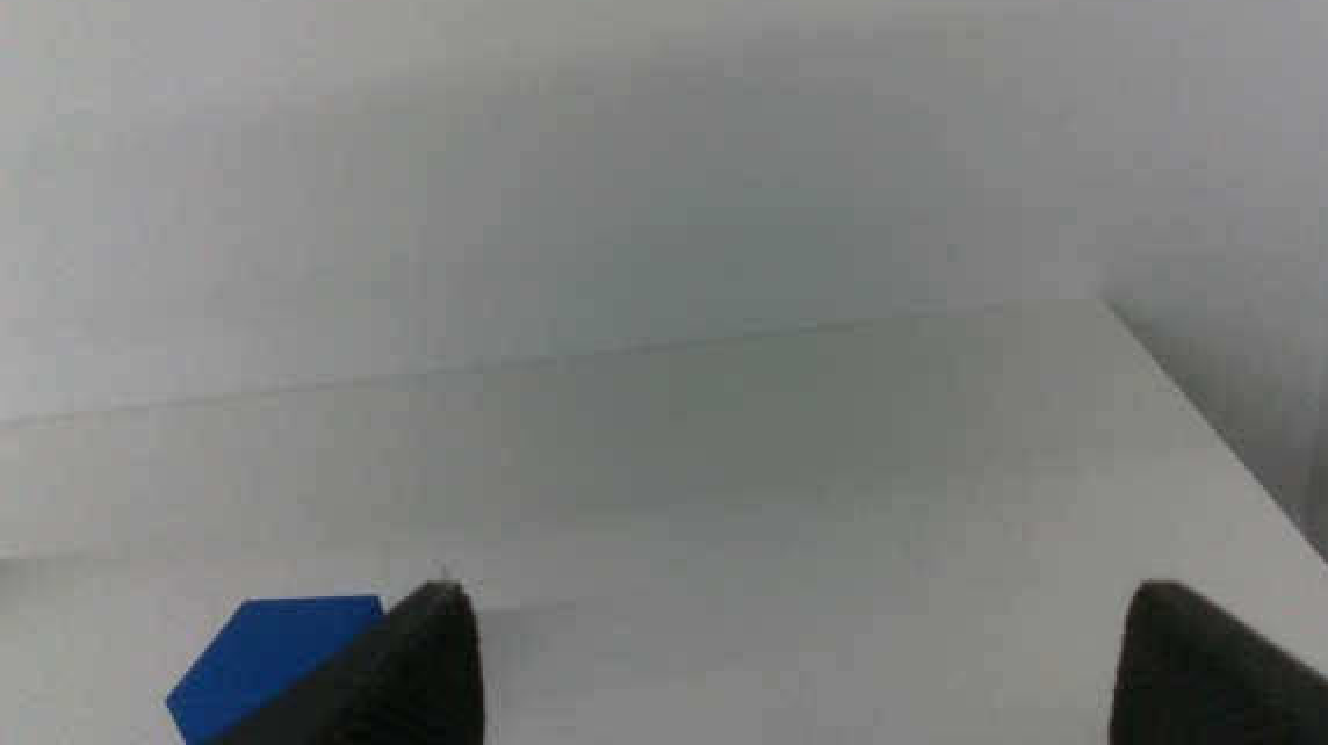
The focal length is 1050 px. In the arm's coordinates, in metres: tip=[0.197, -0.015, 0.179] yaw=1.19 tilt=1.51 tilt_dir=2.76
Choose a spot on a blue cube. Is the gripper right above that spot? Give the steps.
Blue cube: at (268, 664)
Going straight down, the gripper lands: below the image
Error right in the image ≈ -0.175 m
Error up in the image ≈ 0.179 m
Image right, in the arm's axes = (cos(yaw), sin(yaw)) = (cos(1.19), sin(1.19)) = (0.372, 0.928)
Image up, in the arm's axes = (-sin(yaw), cos(yaw)) = (-0.928, 0.372)
Move = error right × image right + error up × image up = -0.175 × (0.372, 0.928) + 0.179 × (-0.928, 0.372) = (-0.231, -0.096) m
Target = tip + move = (0.197, -0.015) + (-0.231, -0.096) = (-0.034, -0.111) m
Length of the move = √((-0.231)² + (-0.096)²) = 0.250 m
Lined up (within 0.02 m)? 0.250 ≥ 0.02, so no
